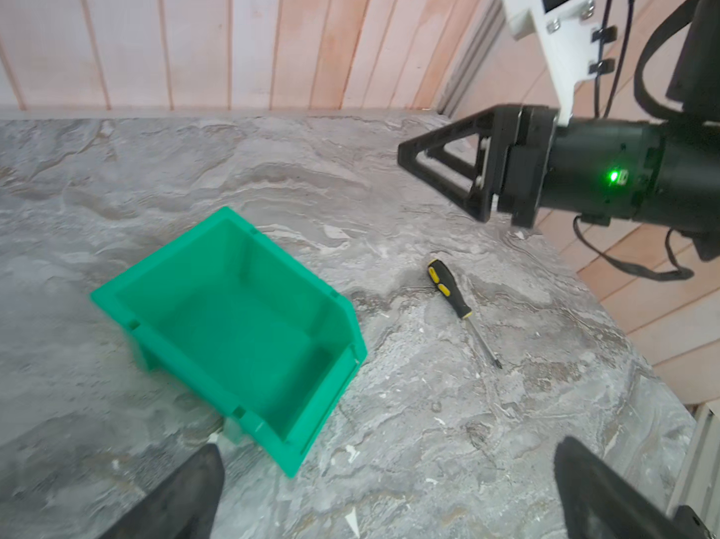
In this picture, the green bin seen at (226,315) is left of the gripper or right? Looks like left.
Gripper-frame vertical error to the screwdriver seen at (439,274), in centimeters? Move 12.4 centimeters down.
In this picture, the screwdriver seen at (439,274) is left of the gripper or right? Looks like right.
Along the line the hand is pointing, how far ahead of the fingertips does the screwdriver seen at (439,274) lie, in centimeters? Around 33.6 centimeters forward.
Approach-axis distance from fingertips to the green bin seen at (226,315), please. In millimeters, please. About 213 millimeters along the axis.
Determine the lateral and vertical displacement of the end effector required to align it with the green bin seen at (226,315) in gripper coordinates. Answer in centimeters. You'd move 15.6 centimeters left and 10.0 centimeters down.
